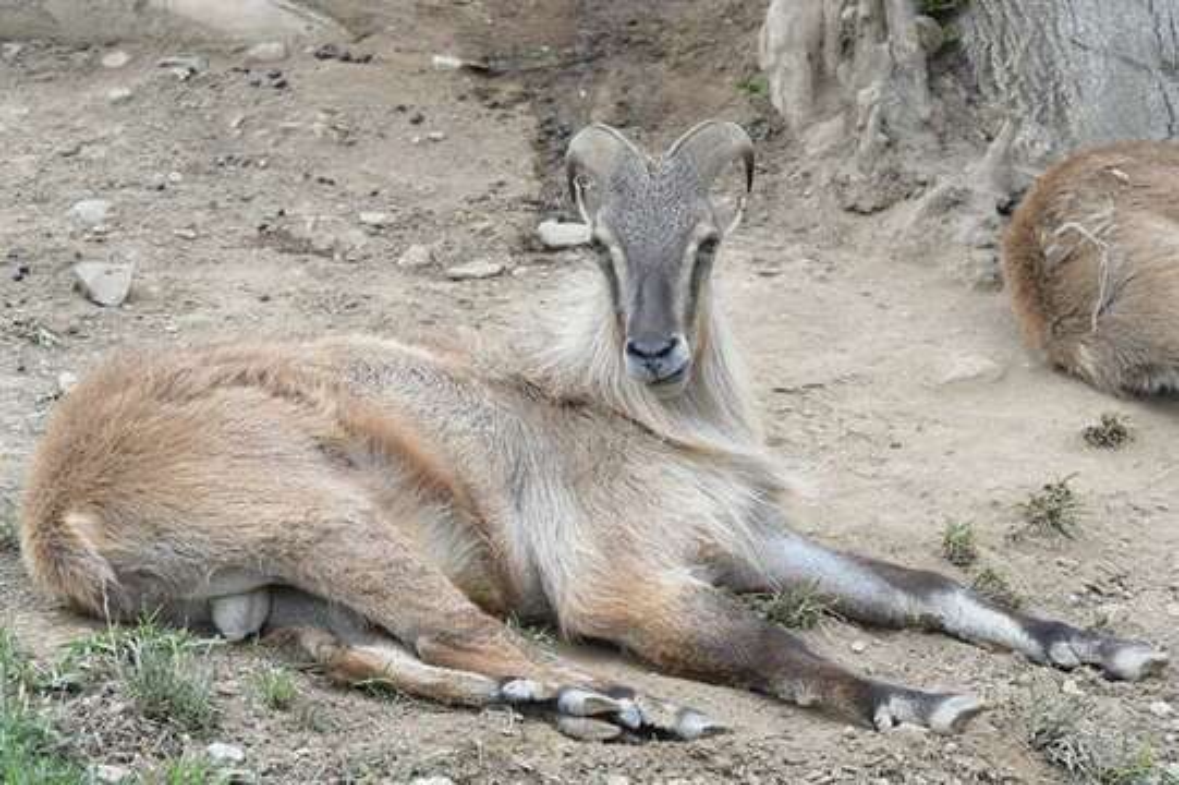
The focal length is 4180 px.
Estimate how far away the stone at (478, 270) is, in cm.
1809.4
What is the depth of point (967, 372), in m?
16.781
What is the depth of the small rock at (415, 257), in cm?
1829.7
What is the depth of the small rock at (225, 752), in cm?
985.2
